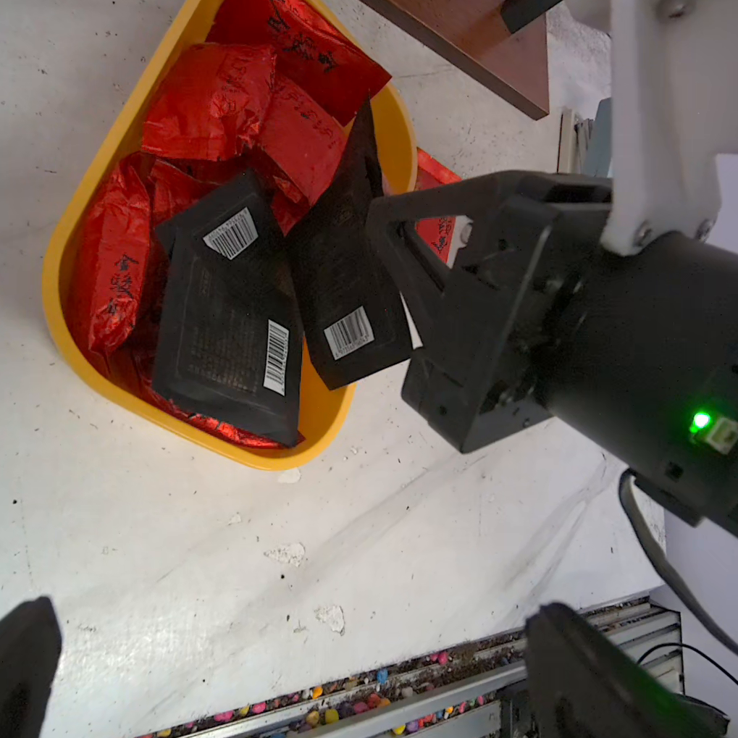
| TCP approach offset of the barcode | 6.5 inches |
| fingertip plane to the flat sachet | 6.4 inches |
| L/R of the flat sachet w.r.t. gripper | Right |
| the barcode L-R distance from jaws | 0.4 inches left |
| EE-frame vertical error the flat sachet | 0.5 inches up |
